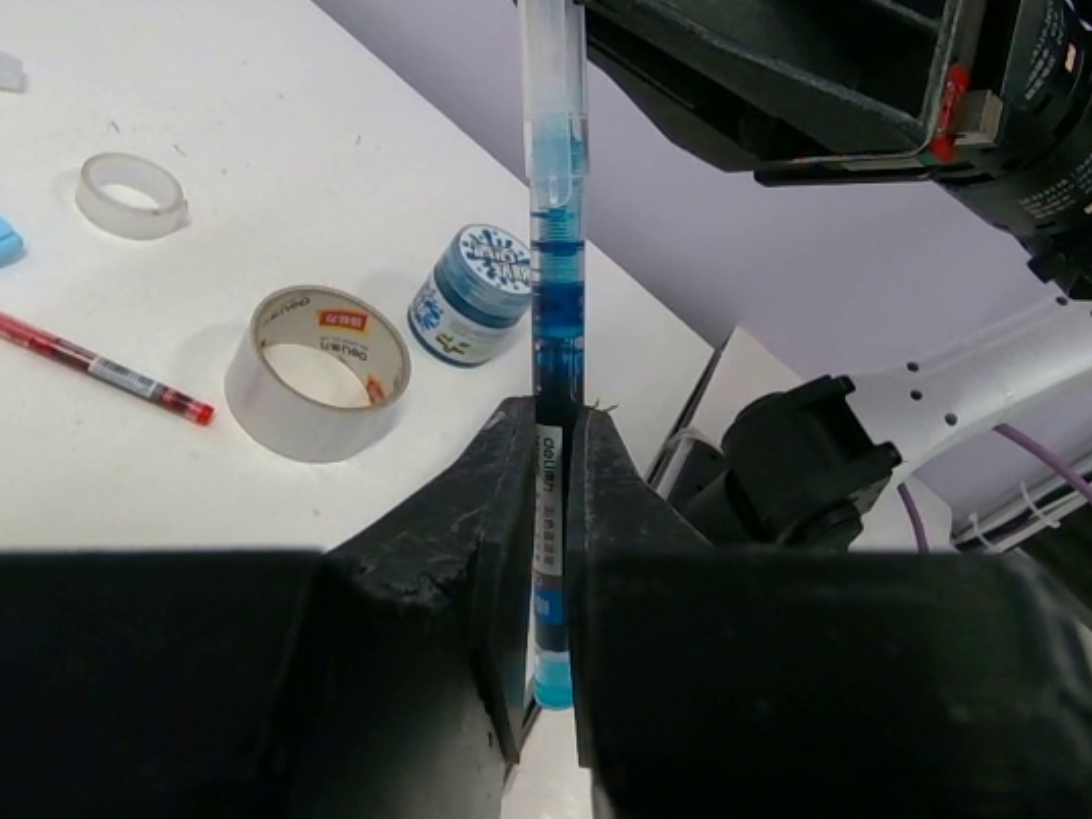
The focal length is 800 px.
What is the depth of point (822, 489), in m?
0.415
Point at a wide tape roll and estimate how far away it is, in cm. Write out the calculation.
Pixel: (318, 318)
Edges: (282, 455), (355, 298)
Apparent span = √((355 - 282)² + (455 - 298)²) = 173 px
Actual span ≈ 9.5 cm
Depth = focal length · actual span / apparent span = 800 · 9.5 / 173 = 43.9 cm
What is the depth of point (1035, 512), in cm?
69.3
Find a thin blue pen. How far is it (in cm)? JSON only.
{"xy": [551, 19], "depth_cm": 13.2}
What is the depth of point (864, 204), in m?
0.672
